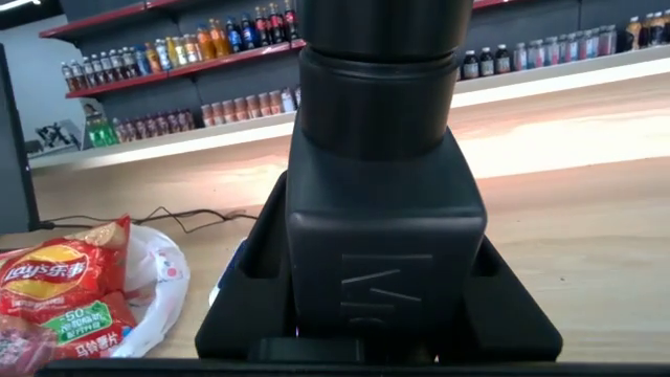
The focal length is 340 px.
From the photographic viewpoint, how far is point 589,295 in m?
0.34

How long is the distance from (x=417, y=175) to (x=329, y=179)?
17mm

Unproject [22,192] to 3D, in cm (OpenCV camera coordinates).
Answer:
(-48.1, 0.3, 52.4)

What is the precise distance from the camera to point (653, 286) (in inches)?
13.45

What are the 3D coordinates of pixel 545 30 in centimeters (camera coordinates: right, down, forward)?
(115.5, -87.6, 187.5)

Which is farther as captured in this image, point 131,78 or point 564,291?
point 131,78

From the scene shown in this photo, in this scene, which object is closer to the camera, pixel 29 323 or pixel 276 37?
pixel 29 323

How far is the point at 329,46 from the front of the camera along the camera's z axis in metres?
0.06

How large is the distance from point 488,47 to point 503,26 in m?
0.12

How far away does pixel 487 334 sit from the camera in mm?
69

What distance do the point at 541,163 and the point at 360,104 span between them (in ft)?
2.18

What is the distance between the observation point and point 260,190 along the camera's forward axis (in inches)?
28.67

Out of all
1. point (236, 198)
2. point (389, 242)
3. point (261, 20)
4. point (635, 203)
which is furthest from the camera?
point (261, 20)

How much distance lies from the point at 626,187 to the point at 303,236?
0.64 meters

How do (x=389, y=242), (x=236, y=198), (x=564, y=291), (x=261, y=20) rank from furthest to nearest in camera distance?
(x=261, y=20) > (x=236, y=198) > (x=564, y=291) > (x=389, y=242)

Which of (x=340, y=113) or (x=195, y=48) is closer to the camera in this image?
(x=340, y=113)

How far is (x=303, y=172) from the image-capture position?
68 mm

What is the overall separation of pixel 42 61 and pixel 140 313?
11.409ft

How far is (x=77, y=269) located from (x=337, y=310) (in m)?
0.48

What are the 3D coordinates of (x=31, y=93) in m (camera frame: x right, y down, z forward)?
(-2.670, -0.850, 2.993)

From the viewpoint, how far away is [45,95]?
2.99 meters

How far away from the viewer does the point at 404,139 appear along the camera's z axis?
2.63 inches

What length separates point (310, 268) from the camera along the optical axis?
2.58 inches
